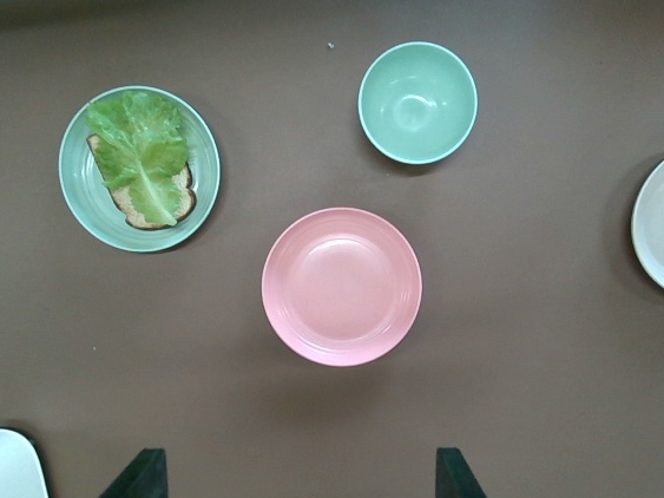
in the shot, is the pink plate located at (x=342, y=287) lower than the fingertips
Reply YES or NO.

NO

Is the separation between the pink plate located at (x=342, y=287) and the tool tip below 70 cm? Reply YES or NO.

YES

